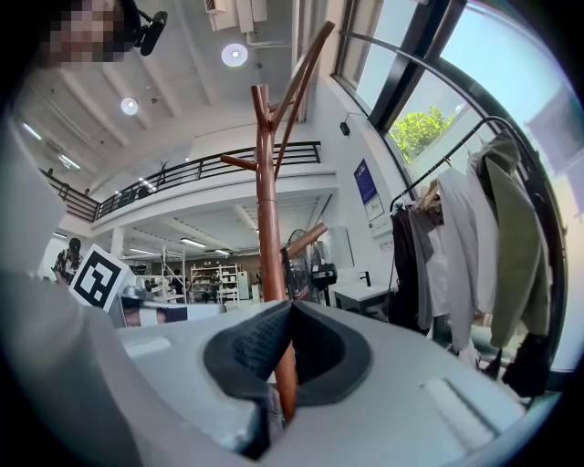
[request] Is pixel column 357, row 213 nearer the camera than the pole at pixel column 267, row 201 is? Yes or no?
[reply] No.
